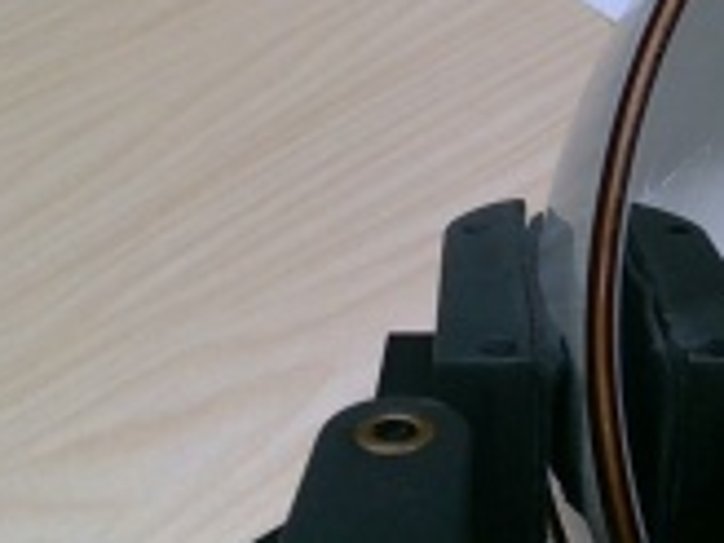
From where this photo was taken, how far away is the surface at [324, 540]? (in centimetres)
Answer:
6.1
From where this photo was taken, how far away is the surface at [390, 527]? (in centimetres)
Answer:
6.2
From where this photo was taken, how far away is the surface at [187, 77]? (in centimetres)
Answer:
33.3
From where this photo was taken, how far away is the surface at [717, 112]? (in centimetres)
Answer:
11.8
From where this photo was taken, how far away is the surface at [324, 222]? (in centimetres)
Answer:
27.3
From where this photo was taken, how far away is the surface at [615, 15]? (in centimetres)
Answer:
30.8
